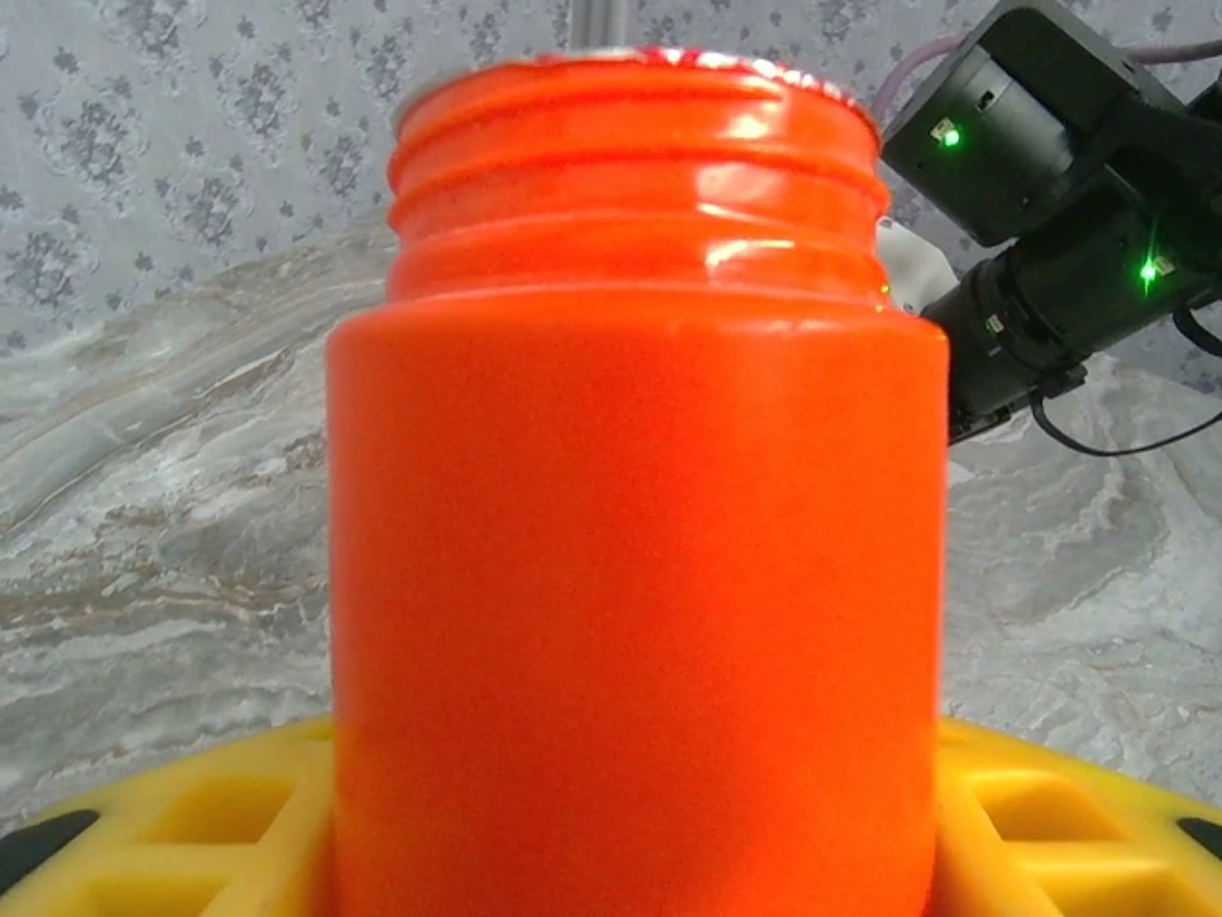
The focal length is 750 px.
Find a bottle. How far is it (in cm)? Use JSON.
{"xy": [631, 535], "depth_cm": 4.7}
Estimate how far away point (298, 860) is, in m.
0.055
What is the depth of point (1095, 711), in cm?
35.9
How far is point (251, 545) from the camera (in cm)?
37.7
